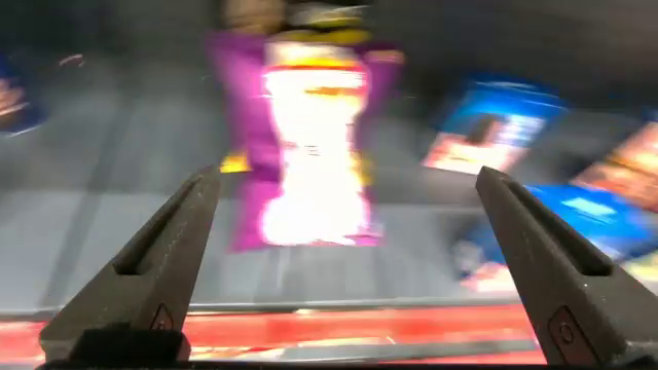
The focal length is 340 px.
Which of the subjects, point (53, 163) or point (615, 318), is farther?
point (53, 163)

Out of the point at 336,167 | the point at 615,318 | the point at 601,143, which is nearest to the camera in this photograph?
the point at 615,318

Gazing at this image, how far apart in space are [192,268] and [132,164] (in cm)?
37.1

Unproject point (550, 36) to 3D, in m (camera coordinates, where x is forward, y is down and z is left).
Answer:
(0.456, -0.200, -0.308)

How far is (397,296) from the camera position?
37.4 centimetres

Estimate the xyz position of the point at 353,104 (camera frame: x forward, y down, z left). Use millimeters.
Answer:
(308, -72, -25)

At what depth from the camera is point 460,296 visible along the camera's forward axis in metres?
0.382

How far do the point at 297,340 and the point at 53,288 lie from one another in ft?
0.782

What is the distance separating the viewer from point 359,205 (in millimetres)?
345

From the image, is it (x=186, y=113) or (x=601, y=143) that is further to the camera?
(x=601, y=143)

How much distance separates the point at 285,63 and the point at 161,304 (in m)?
0.264

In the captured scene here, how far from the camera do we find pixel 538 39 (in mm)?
459

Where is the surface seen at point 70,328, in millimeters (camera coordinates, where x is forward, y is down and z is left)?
(61, 27, 47)

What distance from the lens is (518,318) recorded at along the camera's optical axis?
390 millimetres

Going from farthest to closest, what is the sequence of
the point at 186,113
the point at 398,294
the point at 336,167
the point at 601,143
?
the point at 601,143 → the point at 186,113 → the point at 398,294 → the point at 336,167

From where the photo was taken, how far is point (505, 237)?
10.2 cm

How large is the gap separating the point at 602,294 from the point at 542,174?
56.9 centimetres

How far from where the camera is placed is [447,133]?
0.457 metres

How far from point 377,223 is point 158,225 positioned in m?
0.363

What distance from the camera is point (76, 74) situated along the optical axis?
420 millimetres

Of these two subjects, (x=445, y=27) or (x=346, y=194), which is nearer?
(x=346, y=194)

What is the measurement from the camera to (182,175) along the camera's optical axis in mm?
409

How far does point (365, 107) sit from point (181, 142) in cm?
25.4
